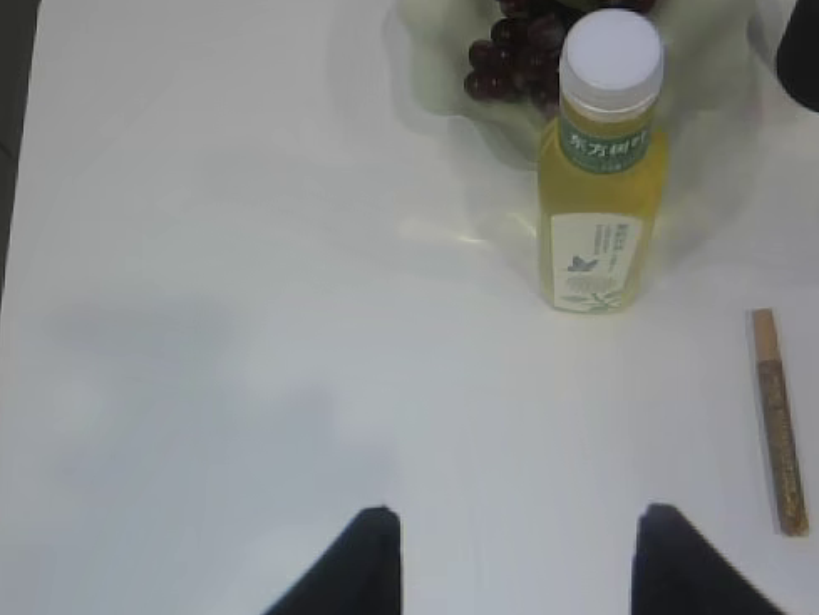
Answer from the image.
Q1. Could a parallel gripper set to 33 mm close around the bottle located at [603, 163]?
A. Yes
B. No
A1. B. No

